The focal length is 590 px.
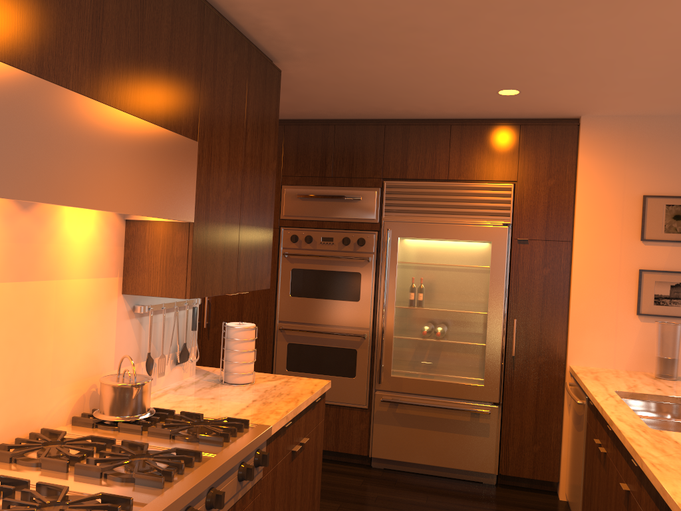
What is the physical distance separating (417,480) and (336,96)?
2714mm

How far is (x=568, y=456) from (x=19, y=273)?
345cm

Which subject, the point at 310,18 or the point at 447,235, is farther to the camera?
the point at 447,235

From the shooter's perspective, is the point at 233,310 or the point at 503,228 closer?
the point at 503,228

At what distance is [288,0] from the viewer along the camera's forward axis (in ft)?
7.79

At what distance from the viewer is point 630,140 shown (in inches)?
153

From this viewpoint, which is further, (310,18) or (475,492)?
(475,492)

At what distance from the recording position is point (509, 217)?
13.5 ft

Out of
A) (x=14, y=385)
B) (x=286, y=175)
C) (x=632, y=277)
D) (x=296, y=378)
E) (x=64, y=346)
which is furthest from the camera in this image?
(x=286, y=175)

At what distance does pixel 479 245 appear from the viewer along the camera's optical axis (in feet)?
13.6

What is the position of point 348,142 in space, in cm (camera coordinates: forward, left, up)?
(439, -6, 84)

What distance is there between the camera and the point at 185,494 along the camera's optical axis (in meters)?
1.59

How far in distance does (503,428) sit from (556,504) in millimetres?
567

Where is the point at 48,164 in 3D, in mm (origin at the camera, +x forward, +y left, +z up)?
(1545, 766, 240)

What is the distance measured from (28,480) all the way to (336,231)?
305 centimetres

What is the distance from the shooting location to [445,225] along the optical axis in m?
4.19

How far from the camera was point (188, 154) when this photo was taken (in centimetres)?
225

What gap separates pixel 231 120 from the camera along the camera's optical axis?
8.58ft

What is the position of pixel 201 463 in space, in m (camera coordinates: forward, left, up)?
(1.83, 0.43, -0.64)

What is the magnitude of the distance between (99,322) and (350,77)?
1.95m

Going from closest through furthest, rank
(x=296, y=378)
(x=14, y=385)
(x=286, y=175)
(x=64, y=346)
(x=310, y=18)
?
1. (x=14, y=385)
2. (x=64, y=346)
3. (x=310, y=18)
4. (x=296, y=378)
5. (x=286, y=175)

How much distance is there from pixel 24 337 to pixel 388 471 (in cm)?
309

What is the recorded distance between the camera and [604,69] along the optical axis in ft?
9.85
